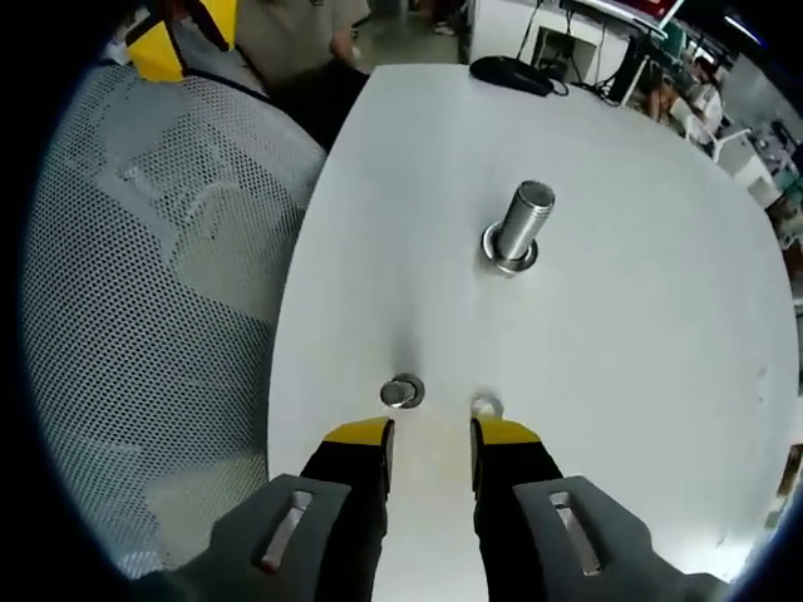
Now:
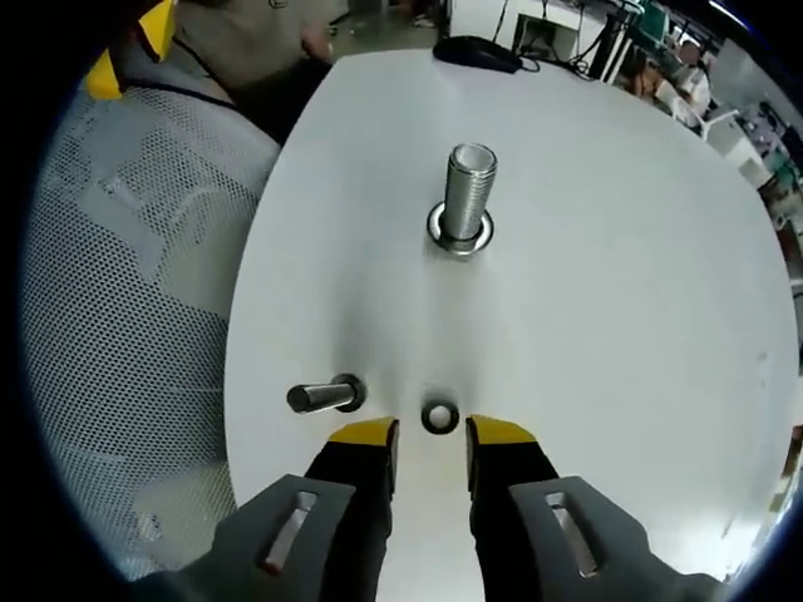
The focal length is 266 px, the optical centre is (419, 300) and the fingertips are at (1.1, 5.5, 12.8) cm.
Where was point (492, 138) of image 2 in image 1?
[528, 161]
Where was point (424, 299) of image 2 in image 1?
[474, 311]
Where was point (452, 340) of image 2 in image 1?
[497, 349]
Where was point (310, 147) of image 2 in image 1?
[357, 155]
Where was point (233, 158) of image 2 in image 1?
[279, 158]
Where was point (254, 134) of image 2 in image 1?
[299, 135]
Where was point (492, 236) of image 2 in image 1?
[536, 257]
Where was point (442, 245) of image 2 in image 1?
[493, 262]
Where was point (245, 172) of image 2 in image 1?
[292, 175]
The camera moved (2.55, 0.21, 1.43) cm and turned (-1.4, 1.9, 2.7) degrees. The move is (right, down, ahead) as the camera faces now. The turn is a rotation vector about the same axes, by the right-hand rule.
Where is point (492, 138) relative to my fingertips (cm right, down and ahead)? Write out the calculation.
Same point in image 1: (528, 161)
Lens distortion: too large to triangulate
Estimated depth ≈ 18.1 cm
Right of the camera ≈ 5.9 cm
Down from the camera ≈ -13.2 cm
Offset = (right, down, depth) − fingertips = (5.9, -13.2, 18.1) − (1.1, 5.5, 12.8) = (4.8, -18.7, 5.3) cm
Would the fingertips close on that exact spot? no
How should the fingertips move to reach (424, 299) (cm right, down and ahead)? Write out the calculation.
Same point in image 1: (474, 311)
Lens distortion: small
With the camera's turn undone = (474, 311) rotated by (1.4, -1.9, -2.7) degrees = (465, 302)
Disparity in x = 465 − 424 = 41 px
Pixels from centre = 465 − 419 = 46 px
Depth = (focal length × move right − pixels from centre × move ahead) / disparity = (266 × 2.55 − 46 × 1.43) / 41 = (678.3 − 65.78) / 41 = 612.52 / 41 = 14.9 cm
Right of the camera = (x − centre x) × depth / focal length = (424 − 419) × 14.9 / 266 = 0.3 cm
Down from the camera = (y − centre y) × depth / focal length = (299 − 300) × 14.9 / 266 = -0.1 cm
Offset = (right, down, depth) − fingertips = (0.3, -0.1, 14.9) − (1.1, 5.5, 12.8) = (-0.8, -5.6, 2.1) cm
Would the fingertips close on that exact spot? no
